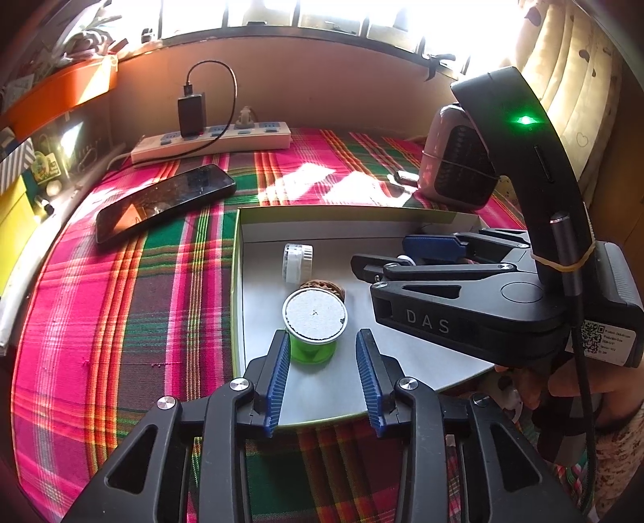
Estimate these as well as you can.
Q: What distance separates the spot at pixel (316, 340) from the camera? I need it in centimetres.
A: approx. 11.5cm
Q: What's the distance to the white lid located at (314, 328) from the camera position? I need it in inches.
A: approx. 4.7in
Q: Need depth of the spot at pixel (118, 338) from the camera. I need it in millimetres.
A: approx. 125mm
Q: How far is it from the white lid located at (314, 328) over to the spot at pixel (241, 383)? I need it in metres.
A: approx. 0.050m
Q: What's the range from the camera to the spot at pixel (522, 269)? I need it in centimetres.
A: approx. 8.0cm
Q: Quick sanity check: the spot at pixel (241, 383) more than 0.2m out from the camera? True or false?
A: false
